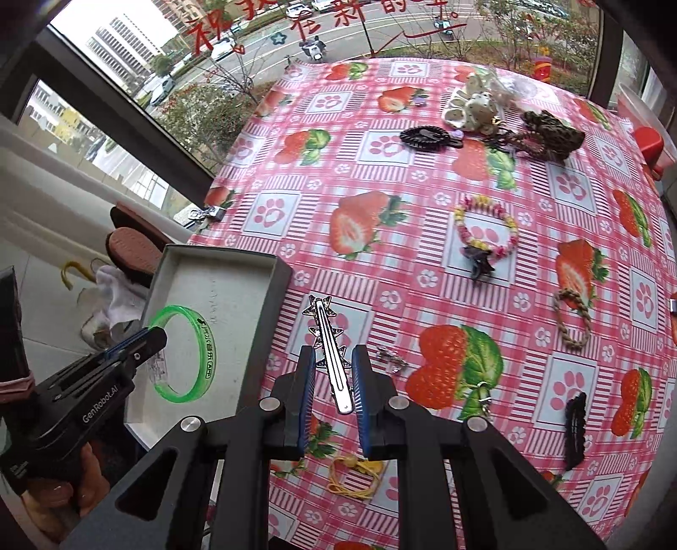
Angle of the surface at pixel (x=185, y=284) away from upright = 88°
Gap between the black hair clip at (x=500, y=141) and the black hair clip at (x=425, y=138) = 31 mm
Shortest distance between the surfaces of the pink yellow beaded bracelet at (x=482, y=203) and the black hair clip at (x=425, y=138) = 82 mm
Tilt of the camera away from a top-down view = 26°
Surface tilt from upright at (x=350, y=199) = 90°
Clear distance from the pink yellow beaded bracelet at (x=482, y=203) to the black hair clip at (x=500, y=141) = 85 mm
